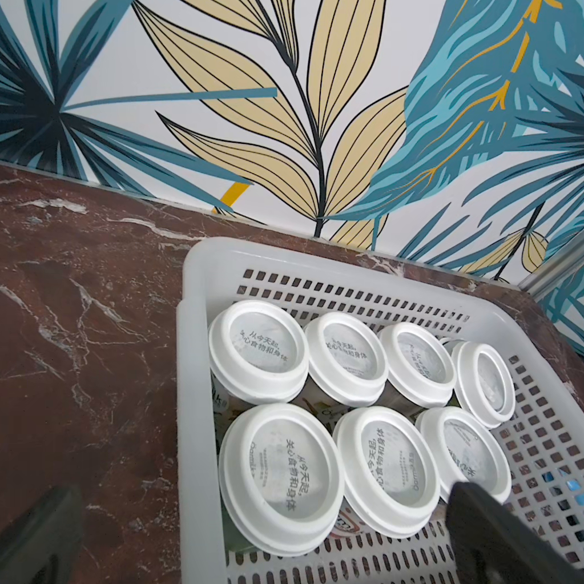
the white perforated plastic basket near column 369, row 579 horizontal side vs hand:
right
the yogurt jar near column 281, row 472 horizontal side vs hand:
right
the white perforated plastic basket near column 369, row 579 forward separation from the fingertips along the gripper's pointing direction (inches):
3.5
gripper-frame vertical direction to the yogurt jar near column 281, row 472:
down
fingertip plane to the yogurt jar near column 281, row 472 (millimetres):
82
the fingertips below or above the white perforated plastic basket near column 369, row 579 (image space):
above
